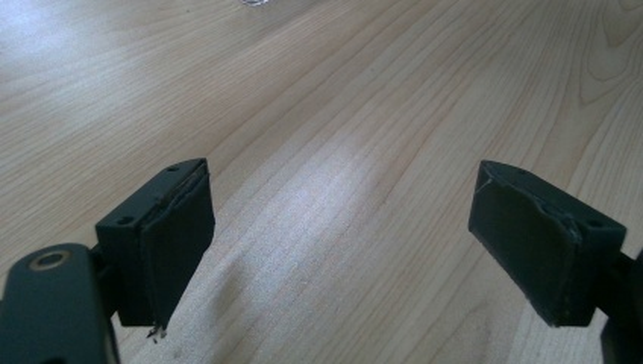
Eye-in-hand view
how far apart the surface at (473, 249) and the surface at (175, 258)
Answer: That's roughly 11.5 cm.
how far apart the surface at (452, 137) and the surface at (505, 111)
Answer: That's roughly 4.0 cm.
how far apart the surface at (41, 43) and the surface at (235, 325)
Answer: That's roughly 18.7 cm.
